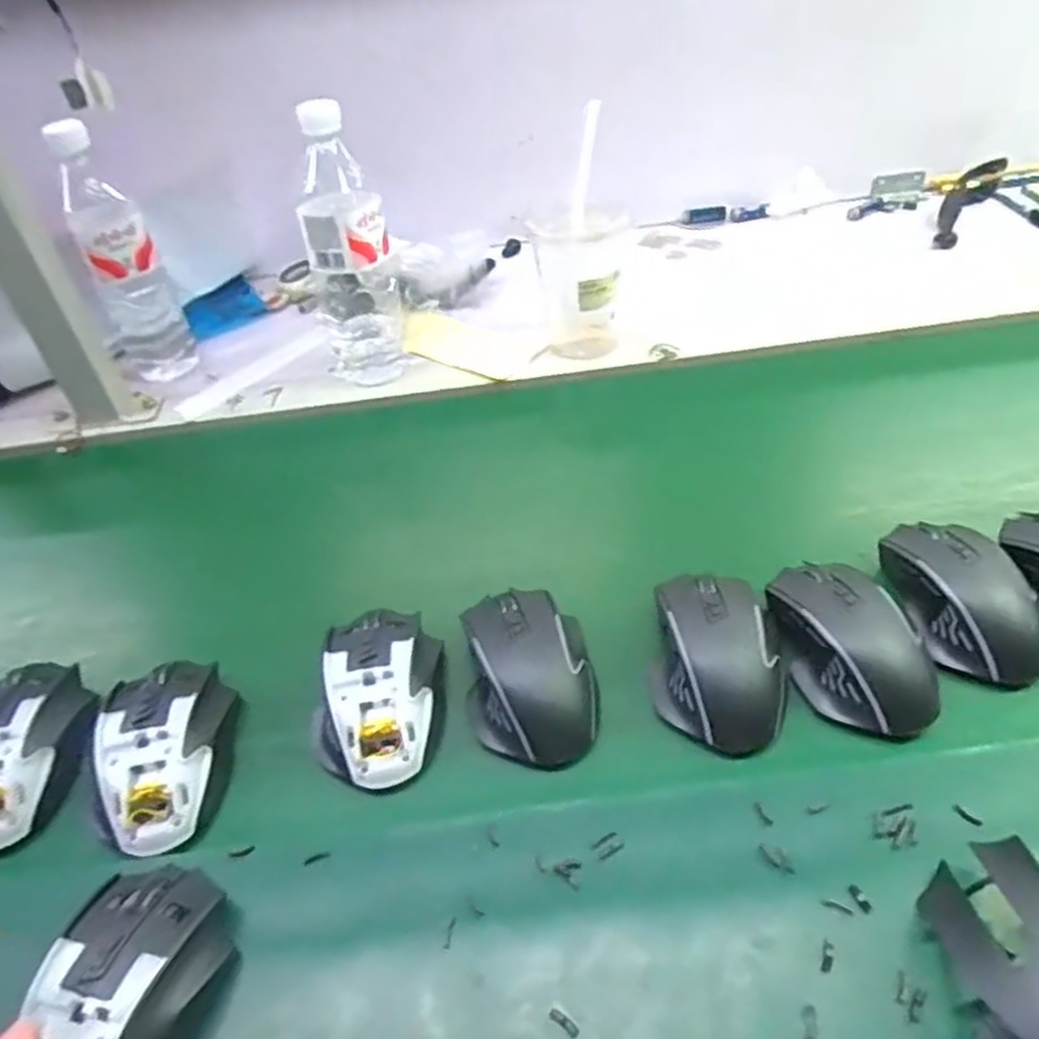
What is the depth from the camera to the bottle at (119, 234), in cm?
70.2
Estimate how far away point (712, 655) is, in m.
0.439
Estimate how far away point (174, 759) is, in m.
0.428
